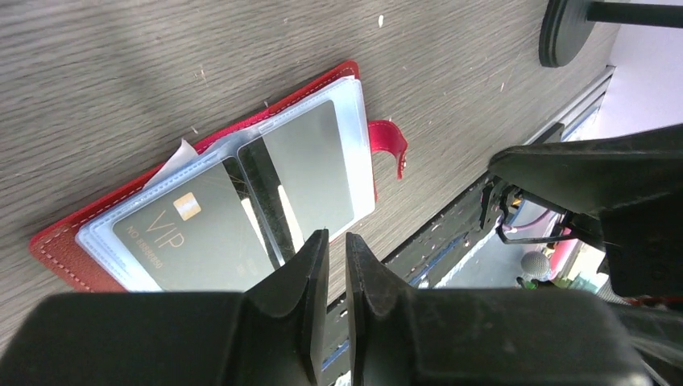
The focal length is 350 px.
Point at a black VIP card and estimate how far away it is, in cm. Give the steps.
Position in the image: (192, 237)
Edges: (149, 274), (254, 214)
Apparent size = √((254 − 149)² + (274 − 214)²) = 121 px
True size ≈ 5.2 cm
Depth = focal length × true size / apparent size = 350 × 5.2 / 121 = 15.0 cm
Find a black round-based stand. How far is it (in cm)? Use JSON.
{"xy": [573, 15], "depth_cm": 32.6}
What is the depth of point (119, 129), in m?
0.124
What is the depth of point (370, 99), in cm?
20.7
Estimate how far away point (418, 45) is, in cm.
21.6
